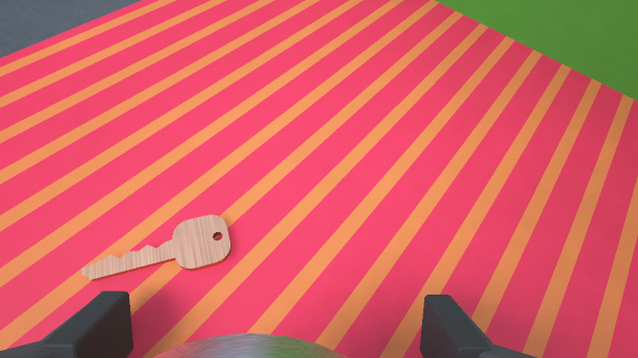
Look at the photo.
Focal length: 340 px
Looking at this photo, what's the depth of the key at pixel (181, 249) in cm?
Roughly 13.9 cm from the viewpoint.
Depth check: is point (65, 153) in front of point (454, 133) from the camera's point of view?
yes
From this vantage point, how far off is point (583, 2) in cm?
Approximately 21.9 cm.
